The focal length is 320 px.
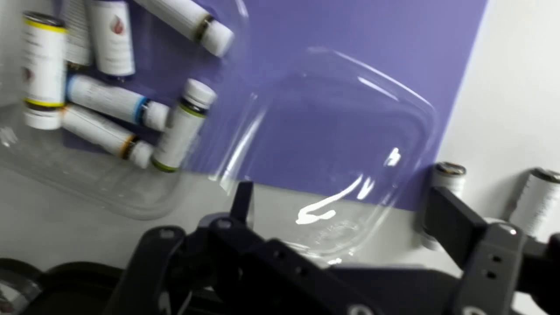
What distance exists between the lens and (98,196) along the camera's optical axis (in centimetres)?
30.8

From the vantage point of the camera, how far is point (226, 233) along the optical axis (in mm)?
110

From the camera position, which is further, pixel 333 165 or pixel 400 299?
pixel 333 165

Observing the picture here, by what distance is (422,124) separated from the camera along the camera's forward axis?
10.87 inches

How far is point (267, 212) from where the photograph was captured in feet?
1.01

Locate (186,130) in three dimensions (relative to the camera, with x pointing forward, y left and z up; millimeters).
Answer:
(258, 77, 24)

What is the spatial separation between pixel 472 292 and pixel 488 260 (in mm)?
20

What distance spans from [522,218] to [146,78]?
0.35m

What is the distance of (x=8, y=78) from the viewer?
0.883 feet

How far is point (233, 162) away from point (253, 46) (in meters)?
0.10

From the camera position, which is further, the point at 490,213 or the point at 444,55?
the point at 490,213

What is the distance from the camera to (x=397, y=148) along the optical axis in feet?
0.93

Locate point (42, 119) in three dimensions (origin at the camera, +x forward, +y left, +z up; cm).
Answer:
(24.2, 18.0, 3.0)

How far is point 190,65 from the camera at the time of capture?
26.2cm

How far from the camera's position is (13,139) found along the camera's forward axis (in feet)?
0.95

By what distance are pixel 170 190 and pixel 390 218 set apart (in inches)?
8.32

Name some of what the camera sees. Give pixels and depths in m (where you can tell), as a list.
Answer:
- clear container (104, 185)
- yellow-ringed bottle (45, 70): 0.225 m
